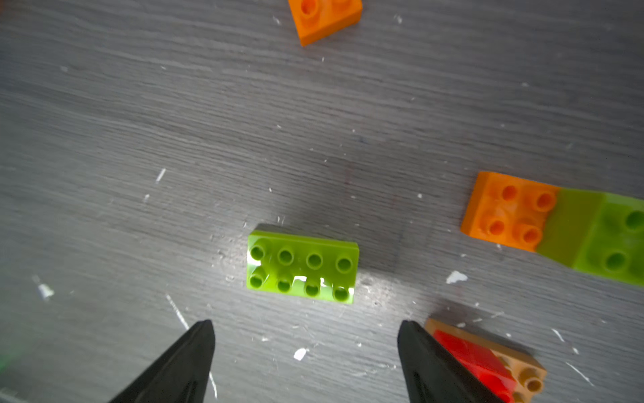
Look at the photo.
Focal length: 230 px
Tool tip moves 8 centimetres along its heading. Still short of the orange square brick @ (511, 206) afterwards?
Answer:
no
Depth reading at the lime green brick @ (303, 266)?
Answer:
The depth of the lime green brick @ (303, 266) is 11.8 centimetres.
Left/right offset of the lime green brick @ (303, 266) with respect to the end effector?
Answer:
The left-right offset of the lime green brick @ (303, 266) with respect to the end effector is 0.6 centimetres to the left.
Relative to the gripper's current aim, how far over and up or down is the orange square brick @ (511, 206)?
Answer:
The lateral and vertical move bringing the gripper in line with the orange square brick @ (511, 206) is 9.4 centimetres to the right and 3.8 centimetres up.
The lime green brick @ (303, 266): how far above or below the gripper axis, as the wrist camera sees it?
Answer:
In the end effector frame, the vertical misalignment between the approach axis and the lime green brick @ (303, 266) is 0.7 centimetres up.
